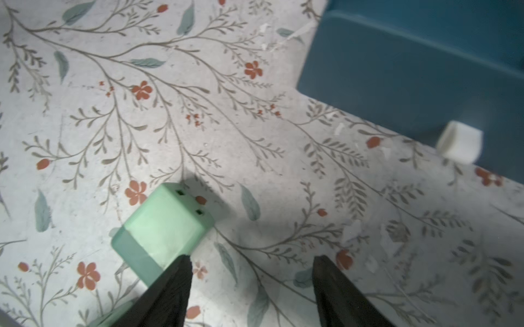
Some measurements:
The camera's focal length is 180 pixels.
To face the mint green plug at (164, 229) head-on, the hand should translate 54 millimeters to the left and 6 millimeters up.
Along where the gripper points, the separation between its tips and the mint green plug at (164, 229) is 17 millimeters.
